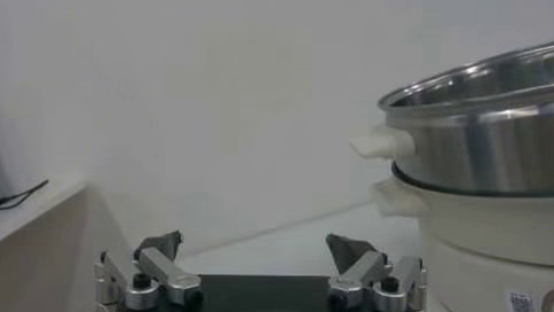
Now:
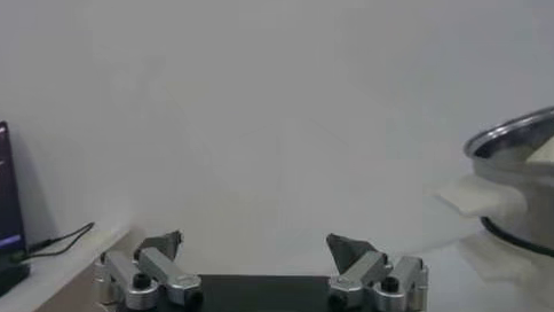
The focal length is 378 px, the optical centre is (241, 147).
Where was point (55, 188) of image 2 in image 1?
[9, 147]
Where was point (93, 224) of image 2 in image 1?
[48, 181]
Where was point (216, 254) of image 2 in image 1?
[169, 209]
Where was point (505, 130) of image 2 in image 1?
[420, 87]
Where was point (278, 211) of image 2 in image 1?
[227, 168]
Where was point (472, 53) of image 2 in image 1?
[411, 17]
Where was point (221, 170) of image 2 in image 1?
[172, 129]
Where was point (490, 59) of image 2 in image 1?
[427, 23]
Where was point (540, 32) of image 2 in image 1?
out of view
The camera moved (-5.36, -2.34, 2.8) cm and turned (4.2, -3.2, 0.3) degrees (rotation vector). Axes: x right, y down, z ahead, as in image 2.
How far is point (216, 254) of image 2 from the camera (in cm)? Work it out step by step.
In image 1: (169, 209)
Lens distortion: small
Without the rotation = (169, 209) rotated by (-4.2, 3.2, -0.3) degrees = (190, 237)
Parallax in x = 190 − 216 = -26 px
Pixels from centre = 190 − 241 = -51 px
Depth = (focal length × move right − pixels from centre × move ahead) ÷ parallax = (378 × (-5.36) − (-51) × 2.8) ÷ (-26) = (-2026.08 − (-142.8)) ÷ (-26) = -1883.28 ÷ (-26) = 72.4 cm
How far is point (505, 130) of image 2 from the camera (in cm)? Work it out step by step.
In image 1: (420, 87)
Lens distortion: small
Without the rotation = (420, 87) rotated by (-4.2, 3.2, -0.3) degrees = (445, 113)
Parallax in x = 445 − 505 = -60 px
Pixels from centre = 445 − 241 = 204 px
Depth = (focal length × move right − pixels from centre × move ahead) ÷ parallax = (378 × (-5.36) − 204 × 2.8) ÷ (-60) = (-2026.08 − 571.2) ÷ (-60) = -2597.28 ÷ (-60) = 43.3 cm
